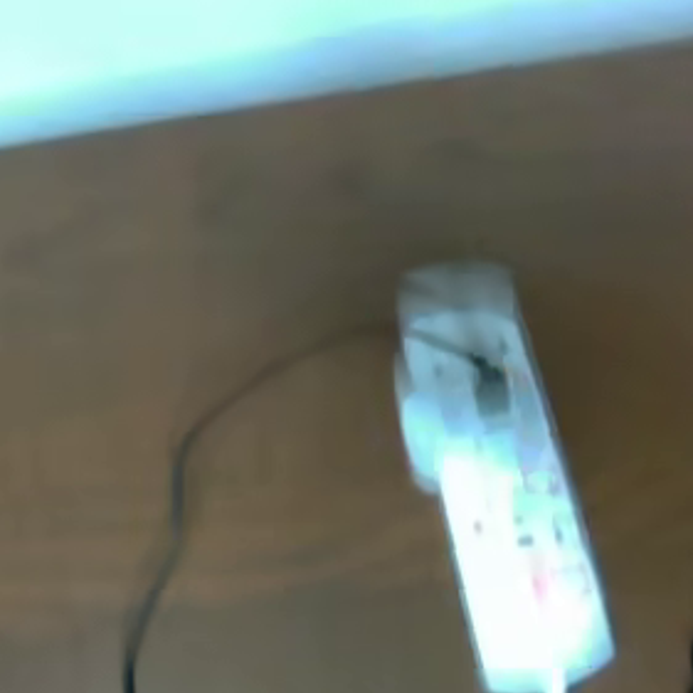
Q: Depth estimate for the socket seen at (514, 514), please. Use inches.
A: 16.0 in
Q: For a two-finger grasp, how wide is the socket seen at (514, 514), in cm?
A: 6.7 cm
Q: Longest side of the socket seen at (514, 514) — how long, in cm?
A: 25.4 cm
